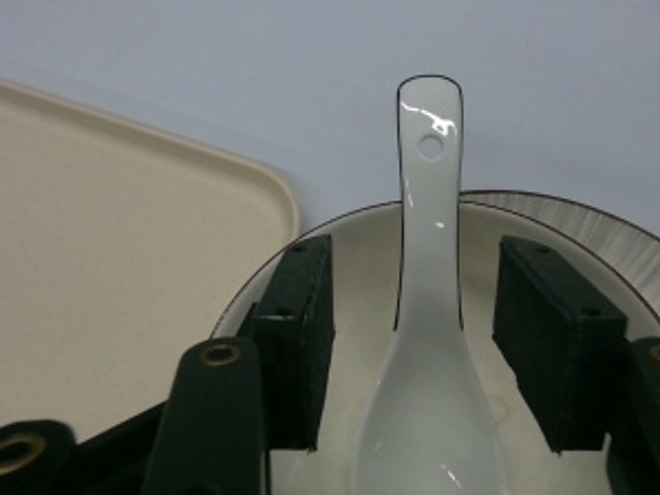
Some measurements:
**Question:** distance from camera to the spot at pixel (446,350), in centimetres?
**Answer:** 13.1 centimetres

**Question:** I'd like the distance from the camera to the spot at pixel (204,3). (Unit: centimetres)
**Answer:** 29.0 centimetres

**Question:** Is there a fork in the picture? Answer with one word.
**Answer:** No

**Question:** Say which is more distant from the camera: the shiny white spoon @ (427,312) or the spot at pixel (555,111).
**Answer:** The spot at pixel (555,111)

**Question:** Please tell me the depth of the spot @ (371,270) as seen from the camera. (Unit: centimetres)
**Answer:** 13.5 centimetres

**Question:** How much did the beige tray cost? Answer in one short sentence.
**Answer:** The photo doesn't show what the tray cost, so I can't tell.

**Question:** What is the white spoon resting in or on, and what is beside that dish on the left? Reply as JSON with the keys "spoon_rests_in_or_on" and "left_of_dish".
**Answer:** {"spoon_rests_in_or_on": "a round dish with a dark rim", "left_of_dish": "a beige tray"}

